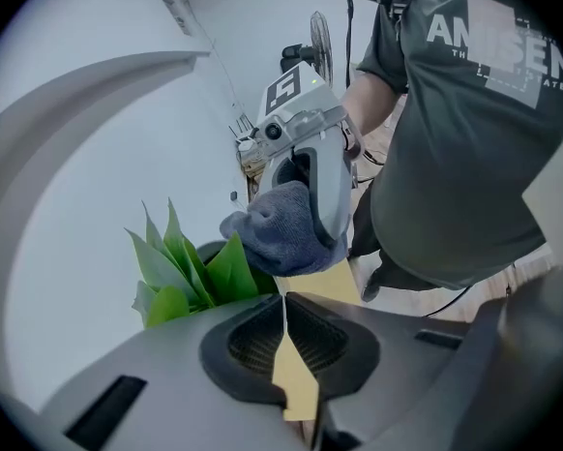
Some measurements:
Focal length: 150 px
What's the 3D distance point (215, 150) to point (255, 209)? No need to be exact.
125 centimeters
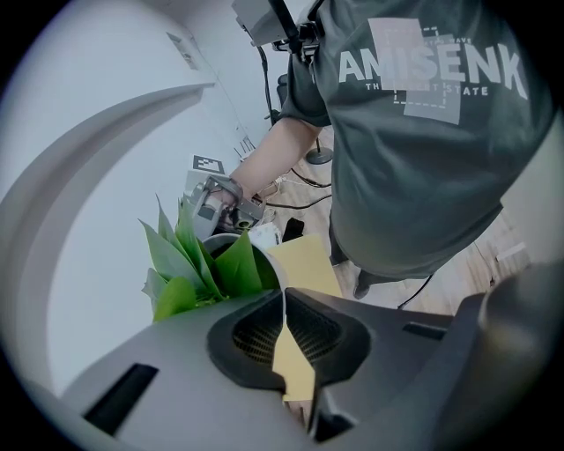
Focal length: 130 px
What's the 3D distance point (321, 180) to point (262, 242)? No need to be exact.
106 centimeters
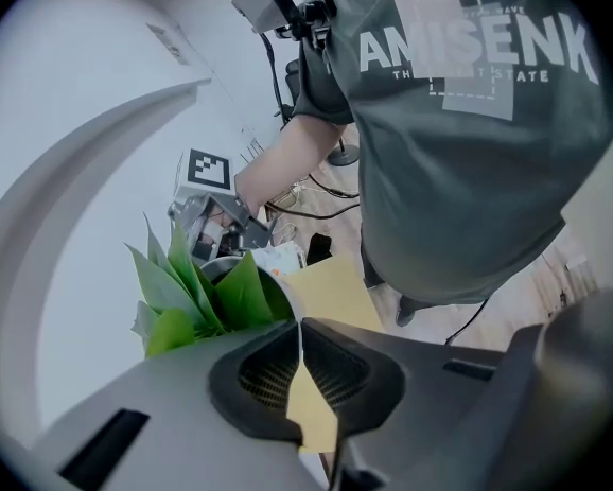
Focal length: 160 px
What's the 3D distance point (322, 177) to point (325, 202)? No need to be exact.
35 centimeters
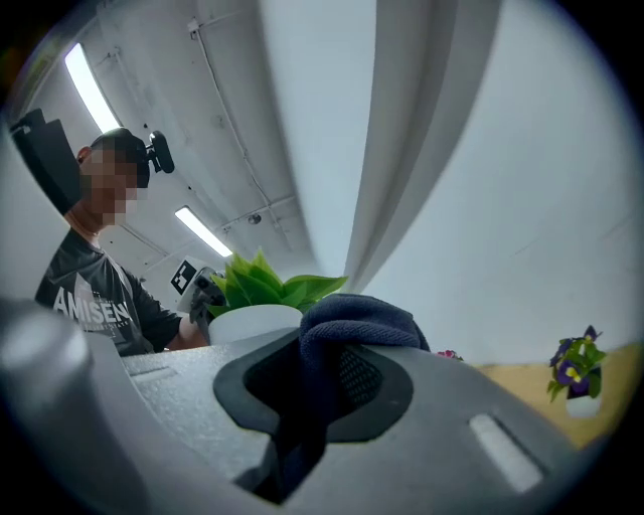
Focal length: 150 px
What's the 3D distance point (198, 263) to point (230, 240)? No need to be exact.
306 centimeters
